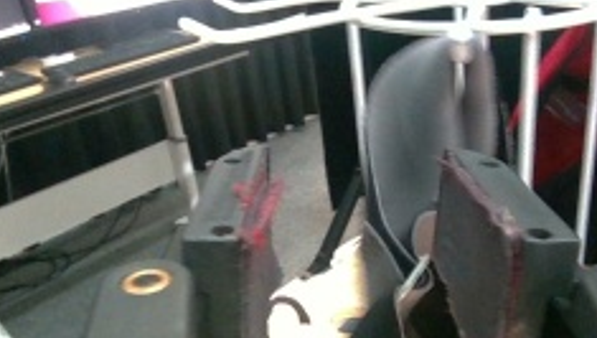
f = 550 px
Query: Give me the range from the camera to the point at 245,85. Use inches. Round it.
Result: 106 in
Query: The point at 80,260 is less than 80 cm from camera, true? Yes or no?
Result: no
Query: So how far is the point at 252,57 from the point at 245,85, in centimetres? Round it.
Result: 14 cm
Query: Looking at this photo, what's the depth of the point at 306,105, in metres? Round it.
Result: 2.96 m
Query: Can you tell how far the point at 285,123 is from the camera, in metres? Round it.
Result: 2.94 m
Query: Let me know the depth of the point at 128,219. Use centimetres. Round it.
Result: 226 cm
